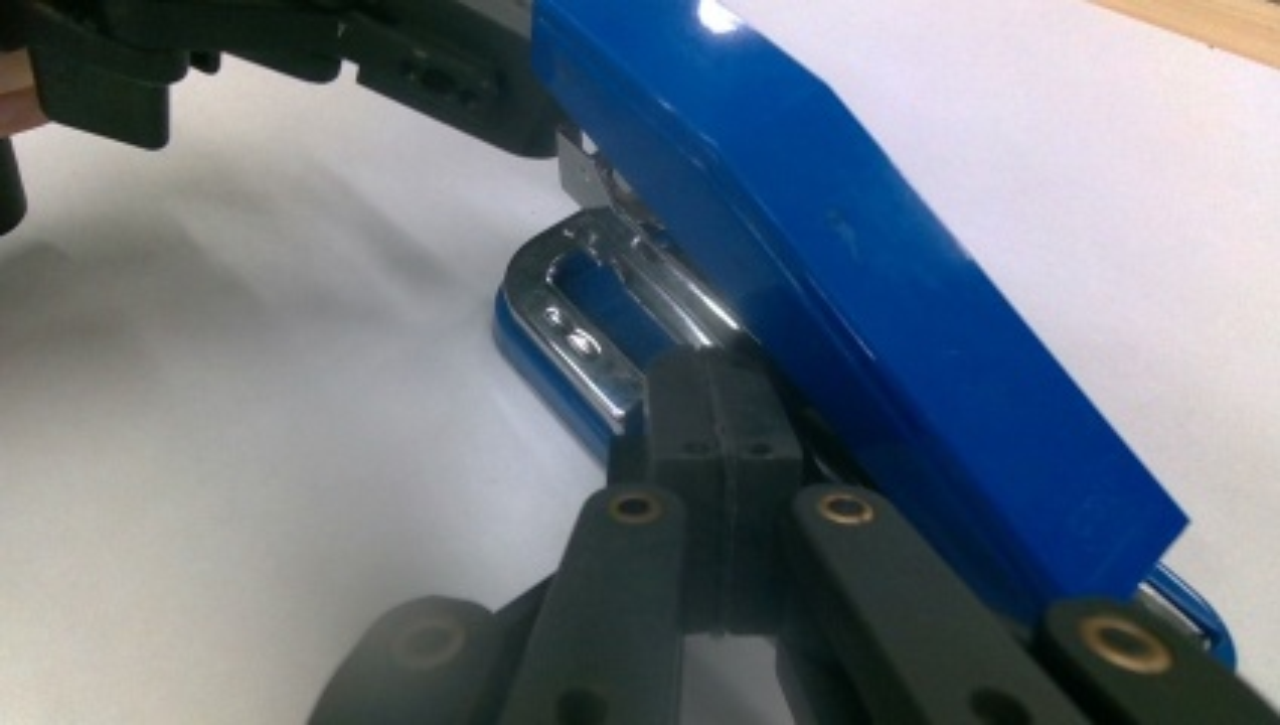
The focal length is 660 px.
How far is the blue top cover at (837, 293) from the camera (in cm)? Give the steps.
True span ≈ 2.5 cm
Edge pixels: (769, 351), (931, 216)
Span in pixels = √((931 − 769)² + (351 − 216)²) = 211 px
Distance from the camera = focal length × true span / span in pixels = 660 × 2.5 / 211 = 7.8 cm
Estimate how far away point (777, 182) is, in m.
0.076
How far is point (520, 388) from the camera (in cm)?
13.3
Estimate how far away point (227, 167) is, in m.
0.177
